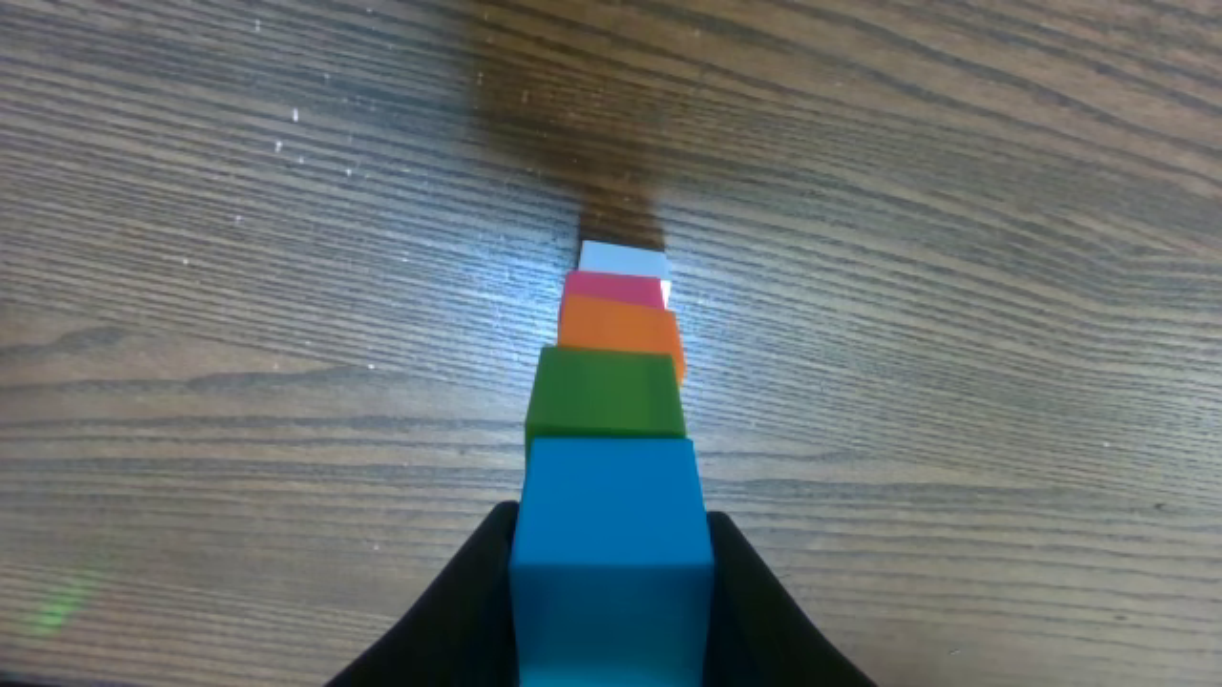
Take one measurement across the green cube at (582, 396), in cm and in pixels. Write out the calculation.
True size: about 2.5 cm
Edges: (532, 402), (676, 385)
Size in the image = sqrt((676 - 532)^2 + (402 - 385)^2) = 145 px
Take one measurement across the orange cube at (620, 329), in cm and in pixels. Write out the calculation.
True size: about 2.6 cm
Edges: (562, 312), (681, 348)
Size in the image = sqrt((681 - 562)^2 + (348 - 312)^2) = 124 px
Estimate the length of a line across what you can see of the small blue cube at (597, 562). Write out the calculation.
True size: about 2.5 cm
Edges: (510, 562), (713, 562)
Size in the image = 713 - 510 = 203 px
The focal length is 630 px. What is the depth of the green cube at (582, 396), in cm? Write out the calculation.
Distance = focal length * true size / size in the image = 630 * 2.5 / 145 = 10.9 cm
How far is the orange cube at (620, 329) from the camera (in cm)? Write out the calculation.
Distance = focal length * true size / size in the image = 630 * 2.6 / 124 = 13.2 cm
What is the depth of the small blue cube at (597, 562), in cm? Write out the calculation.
Distance = focal length * true size / size in the image = 630 * 2.5 / 203 = 7.8 cm
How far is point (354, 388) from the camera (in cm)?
21.4
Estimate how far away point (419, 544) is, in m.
0.246
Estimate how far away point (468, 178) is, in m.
0.182
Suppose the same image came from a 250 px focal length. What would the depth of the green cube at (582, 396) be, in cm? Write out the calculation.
Distance = focal length * true size / size in the image = 250 * 2.5 / 145 = 4.3 cm
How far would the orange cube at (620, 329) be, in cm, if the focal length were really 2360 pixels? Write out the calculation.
Distance = focal length * true size / size in the image = 2360 * 2.6 / 124 = 49.5 cm
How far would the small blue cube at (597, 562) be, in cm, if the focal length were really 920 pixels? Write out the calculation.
Distance = focal length * true size / size in the image = 920 * 2.5 / 203 = 11.3 cm
